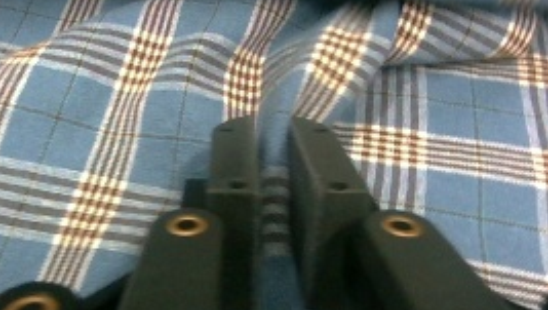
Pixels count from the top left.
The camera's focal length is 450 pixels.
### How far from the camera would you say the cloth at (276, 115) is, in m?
0.112 m.

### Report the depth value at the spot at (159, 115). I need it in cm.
11.4 cm.

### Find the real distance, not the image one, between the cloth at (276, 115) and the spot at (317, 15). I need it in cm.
5.1 cm.

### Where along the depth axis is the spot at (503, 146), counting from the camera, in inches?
5.1 in.

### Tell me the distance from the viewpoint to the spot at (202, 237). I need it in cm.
6.8 cm.

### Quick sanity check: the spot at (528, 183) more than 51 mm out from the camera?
Yes.

